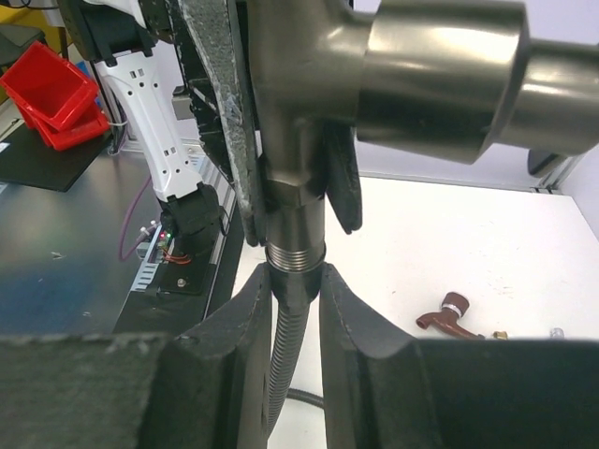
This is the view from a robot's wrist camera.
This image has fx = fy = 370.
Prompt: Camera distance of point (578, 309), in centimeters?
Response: approx. 61.6 cm

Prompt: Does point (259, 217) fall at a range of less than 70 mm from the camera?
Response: no

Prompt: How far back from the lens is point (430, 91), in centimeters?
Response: approx. 6.2 cm

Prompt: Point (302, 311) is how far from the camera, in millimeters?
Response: approx. 143 mm

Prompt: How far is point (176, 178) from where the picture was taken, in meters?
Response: approx. 0.520 m

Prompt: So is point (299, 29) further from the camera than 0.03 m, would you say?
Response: yes

